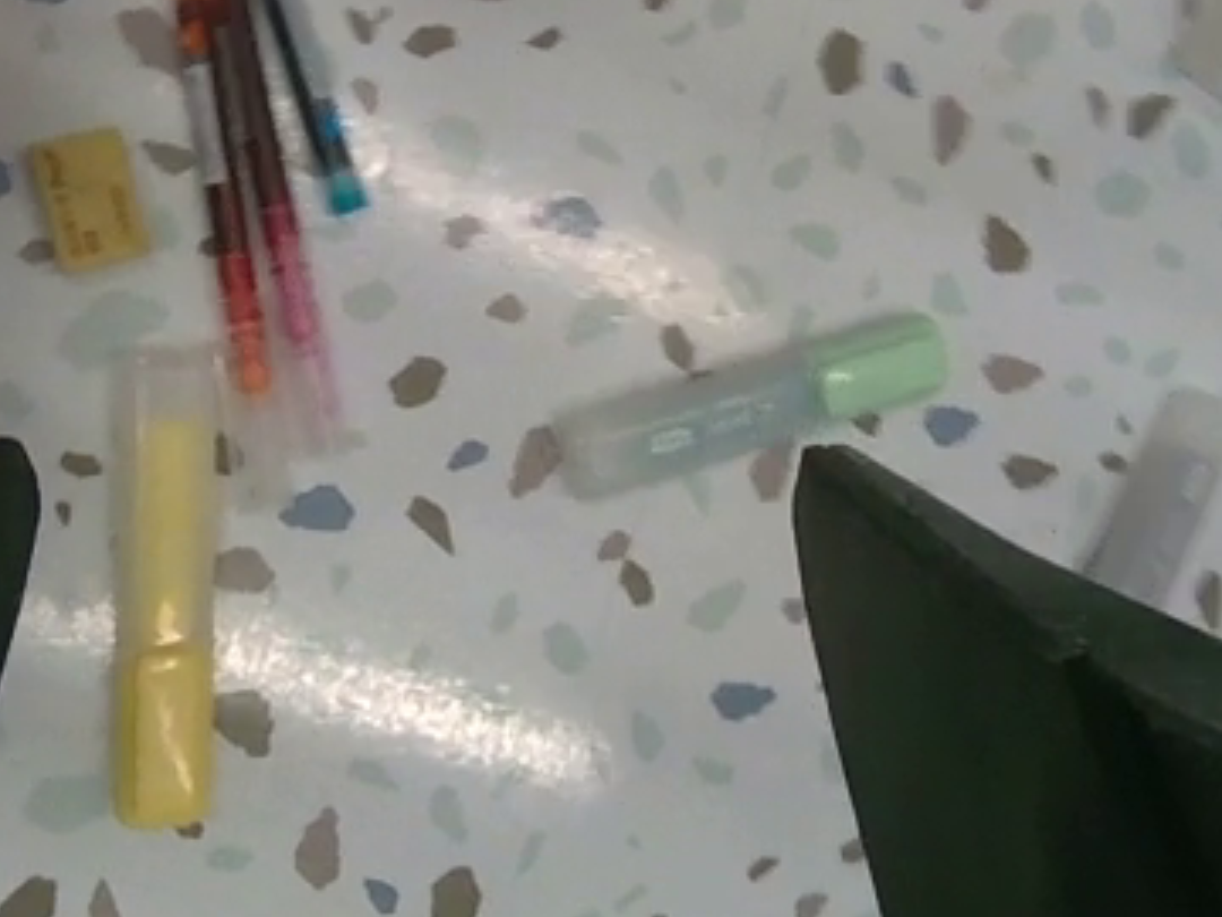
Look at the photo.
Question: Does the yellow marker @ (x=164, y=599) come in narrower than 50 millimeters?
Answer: Yes

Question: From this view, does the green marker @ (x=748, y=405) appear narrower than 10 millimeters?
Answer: No

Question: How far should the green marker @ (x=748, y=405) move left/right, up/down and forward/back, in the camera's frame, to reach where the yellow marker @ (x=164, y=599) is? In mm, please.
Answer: left by 150, down by 42 and back by 44

